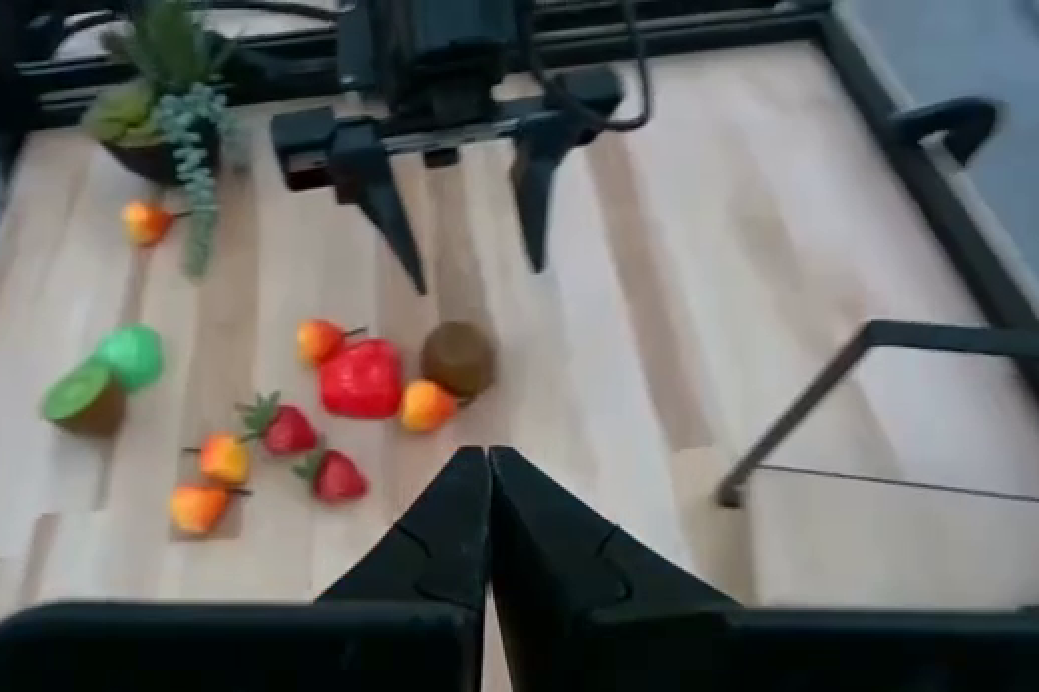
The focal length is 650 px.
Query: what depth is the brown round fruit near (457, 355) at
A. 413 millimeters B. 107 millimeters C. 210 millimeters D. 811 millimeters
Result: A
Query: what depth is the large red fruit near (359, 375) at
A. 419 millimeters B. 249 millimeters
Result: A
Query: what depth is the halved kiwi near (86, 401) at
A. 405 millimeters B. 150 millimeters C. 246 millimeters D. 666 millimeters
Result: A
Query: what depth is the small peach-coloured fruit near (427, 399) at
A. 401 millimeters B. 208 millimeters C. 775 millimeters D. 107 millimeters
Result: A
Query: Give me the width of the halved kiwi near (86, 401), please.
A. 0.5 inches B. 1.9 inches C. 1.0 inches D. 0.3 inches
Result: B
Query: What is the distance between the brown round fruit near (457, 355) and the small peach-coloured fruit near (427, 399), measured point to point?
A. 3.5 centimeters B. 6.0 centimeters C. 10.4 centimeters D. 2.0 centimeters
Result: A
